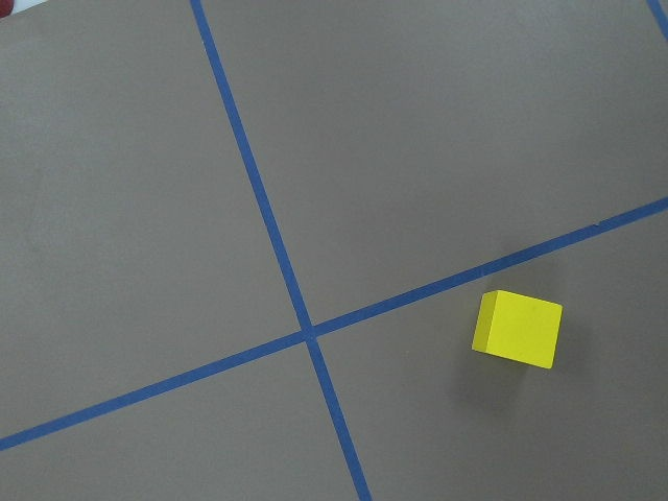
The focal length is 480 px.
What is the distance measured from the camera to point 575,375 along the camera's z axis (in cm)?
40.8

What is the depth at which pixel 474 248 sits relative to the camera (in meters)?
0.426

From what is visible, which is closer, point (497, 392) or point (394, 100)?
point (497, 392)

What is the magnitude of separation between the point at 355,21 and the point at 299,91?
0.087 meters

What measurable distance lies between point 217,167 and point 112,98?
12.6cm

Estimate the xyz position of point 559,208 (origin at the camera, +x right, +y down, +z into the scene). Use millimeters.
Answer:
(199, -39, 426)

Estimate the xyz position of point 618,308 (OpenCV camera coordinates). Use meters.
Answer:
(0.243, 0.048, 0.412)

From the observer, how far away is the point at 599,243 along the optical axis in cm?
42.0

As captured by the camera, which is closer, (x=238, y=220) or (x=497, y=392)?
(x=497, y=392)

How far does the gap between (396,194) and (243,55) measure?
198mm

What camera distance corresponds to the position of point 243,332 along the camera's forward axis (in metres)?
0.428

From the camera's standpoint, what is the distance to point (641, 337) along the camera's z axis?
40.8cm

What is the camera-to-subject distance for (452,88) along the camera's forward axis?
0.446 m

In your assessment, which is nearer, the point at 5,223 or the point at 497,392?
the point at 497,392

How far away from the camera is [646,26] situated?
0.443 meters

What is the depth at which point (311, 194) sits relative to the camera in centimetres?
44.0

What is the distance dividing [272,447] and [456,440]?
0.155m

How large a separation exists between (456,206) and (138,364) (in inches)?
12.45

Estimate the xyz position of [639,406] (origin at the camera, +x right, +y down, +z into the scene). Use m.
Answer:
(0.254, 0.128, 0.401)

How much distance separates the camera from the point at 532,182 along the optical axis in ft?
1.411

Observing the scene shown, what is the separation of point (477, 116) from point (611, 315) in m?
0.209
